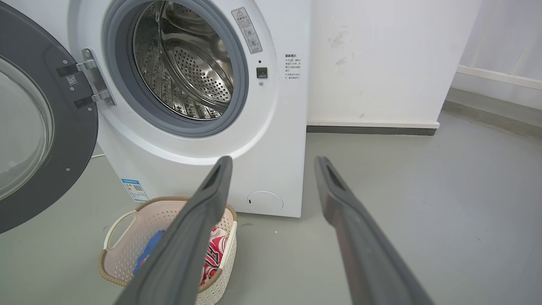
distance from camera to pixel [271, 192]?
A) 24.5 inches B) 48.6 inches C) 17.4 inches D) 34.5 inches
A)

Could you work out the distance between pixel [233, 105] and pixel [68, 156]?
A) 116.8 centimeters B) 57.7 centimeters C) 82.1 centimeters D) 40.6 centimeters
D)

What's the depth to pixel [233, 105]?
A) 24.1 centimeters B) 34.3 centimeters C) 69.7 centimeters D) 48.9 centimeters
D)

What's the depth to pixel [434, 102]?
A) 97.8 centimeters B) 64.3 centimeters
A)

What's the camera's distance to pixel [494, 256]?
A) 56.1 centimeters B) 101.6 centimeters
A)

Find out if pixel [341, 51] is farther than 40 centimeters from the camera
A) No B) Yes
B)

